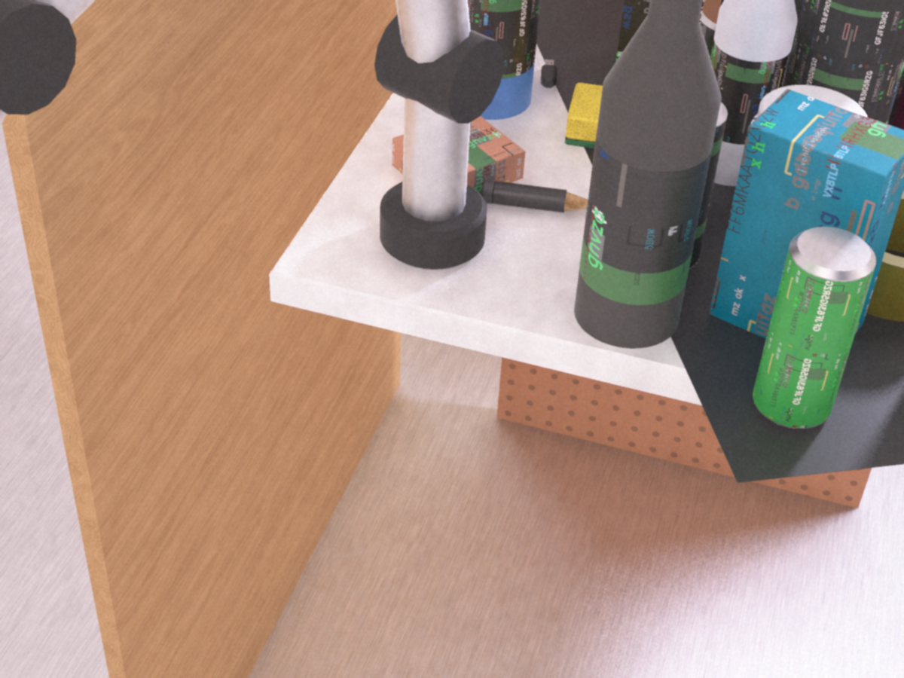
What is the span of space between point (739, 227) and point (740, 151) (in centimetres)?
18.1

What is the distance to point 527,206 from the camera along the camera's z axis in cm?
111.8

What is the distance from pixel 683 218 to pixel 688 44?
0.122 meters

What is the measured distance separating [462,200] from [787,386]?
28.0 cm

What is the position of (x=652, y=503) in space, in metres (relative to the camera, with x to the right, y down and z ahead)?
(0.301, 0.248, 2.141)

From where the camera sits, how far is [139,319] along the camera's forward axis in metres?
1.286

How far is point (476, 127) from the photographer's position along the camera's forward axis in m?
1.161

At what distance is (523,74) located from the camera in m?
1.206

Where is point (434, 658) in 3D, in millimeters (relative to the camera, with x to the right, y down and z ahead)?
(-24, 429, 1911)

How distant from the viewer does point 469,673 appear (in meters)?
1.895

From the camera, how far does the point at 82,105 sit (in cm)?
109.4

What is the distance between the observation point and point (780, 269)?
3.202 ft

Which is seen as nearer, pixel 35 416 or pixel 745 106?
pixel 745 106

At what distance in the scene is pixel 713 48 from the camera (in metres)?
1.110

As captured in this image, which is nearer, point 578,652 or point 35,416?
point 578,652

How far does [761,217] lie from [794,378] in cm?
11.8

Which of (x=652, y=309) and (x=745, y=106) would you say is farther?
(x=745, y=106)

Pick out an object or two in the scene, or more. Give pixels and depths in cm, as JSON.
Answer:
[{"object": "can", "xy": [813, 326], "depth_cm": 88.6}, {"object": "marker", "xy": [531, 196], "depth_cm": 111.3}]
